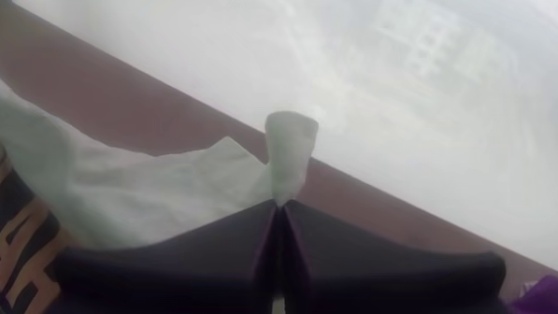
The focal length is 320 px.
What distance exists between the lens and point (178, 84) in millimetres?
381

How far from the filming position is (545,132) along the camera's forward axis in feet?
1.143

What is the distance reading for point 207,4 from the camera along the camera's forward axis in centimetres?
44.0

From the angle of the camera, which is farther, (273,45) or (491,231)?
(273,45)

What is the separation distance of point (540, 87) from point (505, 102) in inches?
2.49

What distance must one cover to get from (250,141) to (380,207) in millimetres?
151

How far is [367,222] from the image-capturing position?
302 millimetres

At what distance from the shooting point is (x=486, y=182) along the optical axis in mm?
373

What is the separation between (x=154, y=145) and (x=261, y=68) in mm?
175

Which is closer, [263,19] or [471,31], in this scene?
[471,31]

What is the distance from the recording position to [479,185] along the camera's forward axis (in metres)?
0.363

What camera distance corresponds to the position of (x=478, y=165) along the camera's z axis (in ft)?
1.262

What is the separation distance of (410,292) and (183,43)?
46.2 centimetres

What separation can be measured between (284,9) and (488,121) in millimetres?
327

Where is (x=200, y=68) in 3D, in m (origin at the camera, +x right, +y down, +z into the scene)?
(-0.102, -0.113, 0.395)

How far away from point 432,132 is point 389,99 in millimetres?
74

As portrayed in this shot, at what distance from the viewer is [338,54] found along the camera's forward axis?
16.20 inches

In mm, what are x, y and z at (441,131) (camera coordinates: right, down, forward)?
(221, -31, 397)

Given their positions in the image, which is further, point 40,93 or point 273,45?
point 273,45

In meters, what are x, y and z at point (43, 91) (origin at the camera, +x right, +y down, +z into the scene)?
(-0.297, -0.074, 0.318)

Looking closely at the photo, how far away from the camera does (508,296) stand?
10.51 inches
